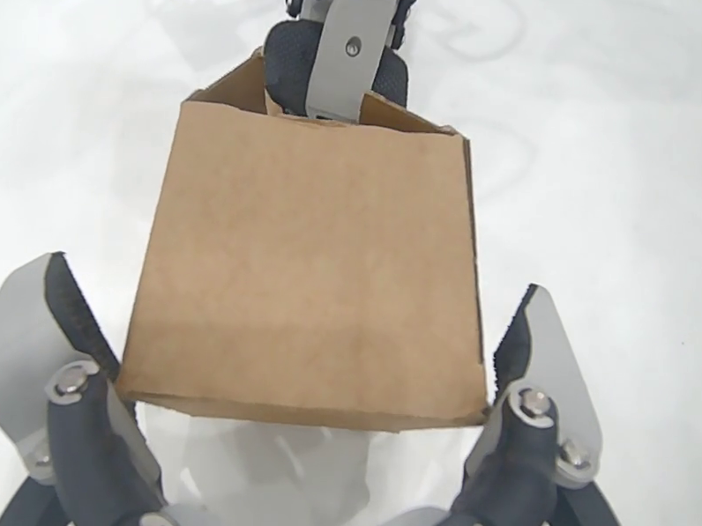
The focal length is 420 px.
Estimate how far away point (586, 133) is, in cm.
23.2
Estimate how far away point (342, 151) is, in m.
0.12
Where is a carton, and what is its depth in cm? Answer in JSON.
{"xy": [309, 280], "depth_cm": 10.0}
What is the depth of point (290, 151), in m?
0.12
